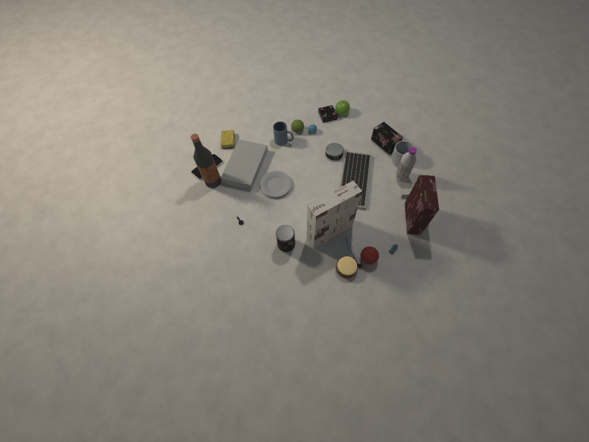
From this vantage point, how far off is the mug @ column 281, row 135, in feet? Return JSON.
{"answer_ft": 5.2}
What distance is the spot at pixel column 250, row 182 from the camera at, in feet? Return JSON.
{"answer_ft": 4.9}
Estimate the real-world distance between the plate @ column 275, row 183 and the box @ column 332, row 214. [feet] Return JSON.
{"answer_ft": 1.4}
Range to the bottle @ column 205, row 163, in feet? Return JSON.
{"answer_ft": 4.5}
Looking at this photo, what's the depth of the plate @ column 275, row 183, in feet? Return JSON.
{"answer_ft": 5.0}
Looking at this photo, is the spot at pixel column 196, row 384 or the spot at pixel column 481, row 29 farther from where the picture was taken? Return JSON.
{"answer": "spot at pixel column 481, row 29"}
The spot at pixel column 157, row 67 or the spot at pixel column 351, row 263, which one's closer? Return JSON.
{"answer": "spot at pixel column 351, row 263"}
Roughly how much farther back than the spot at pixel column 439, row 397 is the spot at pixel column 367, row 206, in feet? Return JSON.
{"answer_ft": 1.2}
